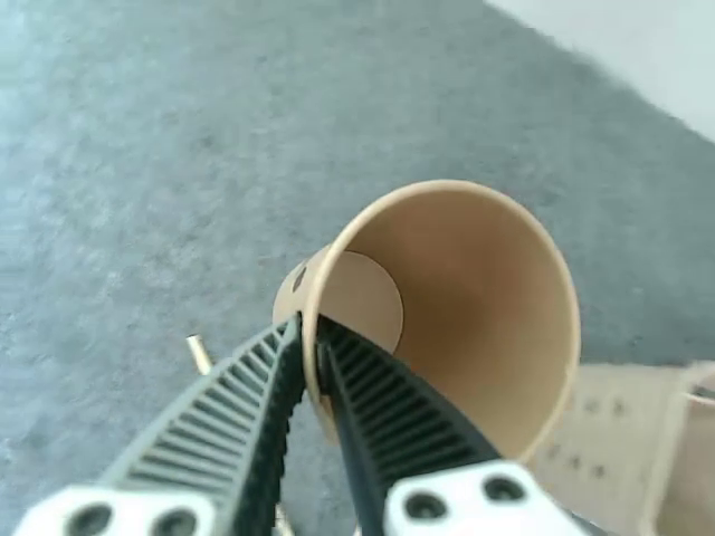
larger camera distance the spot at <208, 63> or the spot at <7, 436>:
the spot at <208, 63>
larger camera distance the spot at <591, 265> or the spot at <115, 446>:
the spot at <591, 265>
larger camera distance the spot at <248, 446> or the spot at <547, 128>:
the spot at <547, 128>
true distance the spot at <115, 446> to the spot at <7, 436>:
0.055m
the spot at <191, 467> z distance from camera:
0.084m
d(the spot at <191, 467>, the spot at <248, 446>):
0.010m
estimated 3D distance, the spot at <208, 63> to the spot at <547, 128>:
0.244m
